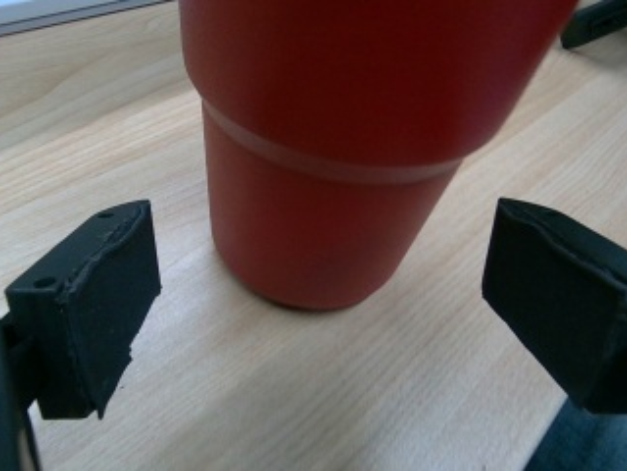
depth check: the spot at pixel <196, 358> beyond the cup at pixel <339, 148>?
yes
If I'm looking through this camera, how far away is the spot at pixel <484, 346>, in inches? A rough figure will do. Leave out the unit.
6
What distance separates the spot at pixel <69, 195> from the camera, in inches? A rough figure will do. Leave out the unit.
6
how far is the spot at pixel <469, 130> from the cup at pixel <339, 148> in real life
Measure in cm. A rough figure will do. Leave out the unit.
3
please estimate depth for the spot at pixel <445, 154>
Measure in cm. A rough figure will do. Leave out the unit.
9
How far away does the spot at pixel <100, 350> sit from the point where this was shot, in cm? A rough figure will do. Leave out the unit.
7
